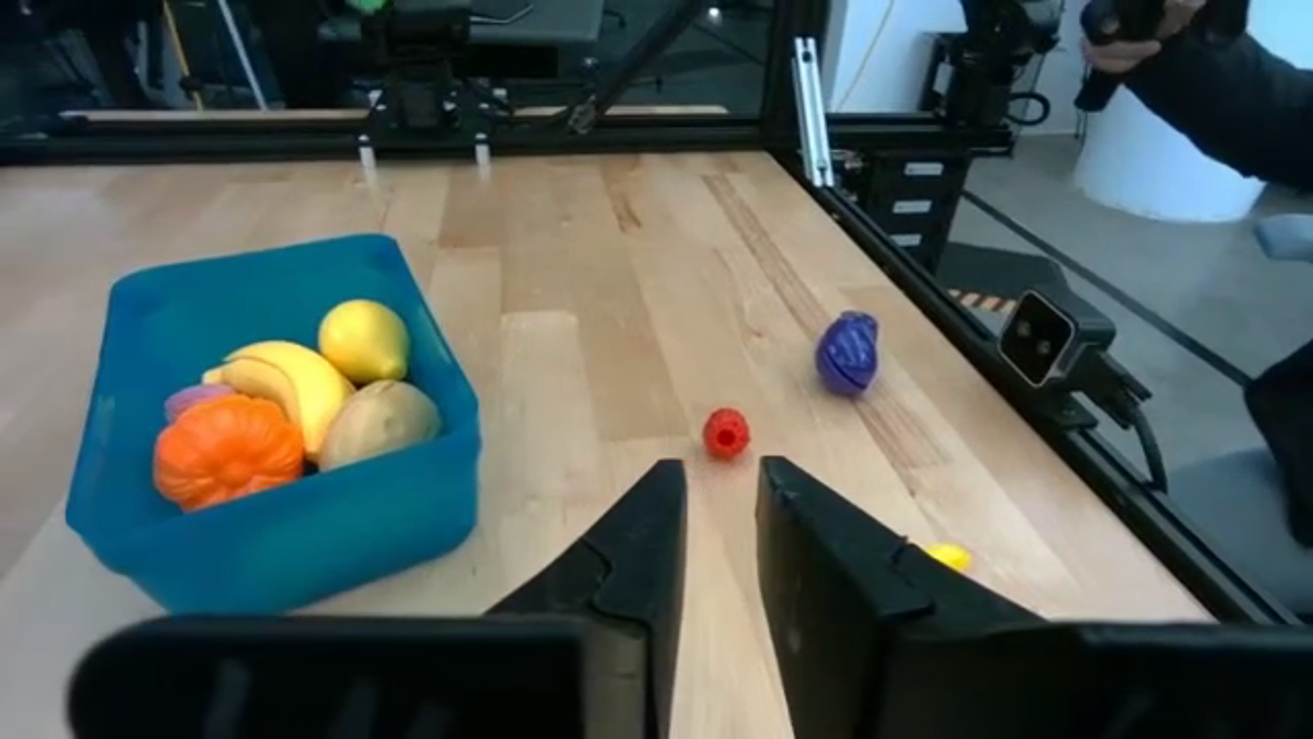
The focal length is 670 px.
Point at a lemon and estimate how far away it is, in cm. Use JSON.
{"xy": [362, 329], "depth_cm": 32.6}
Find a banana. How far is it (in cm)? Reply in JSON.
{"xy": [275, 370], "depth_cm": 30.7}
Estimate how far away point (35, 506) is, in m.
0.28
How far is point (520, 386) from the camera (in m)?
0.36
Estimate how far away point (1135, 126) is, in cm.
303.3
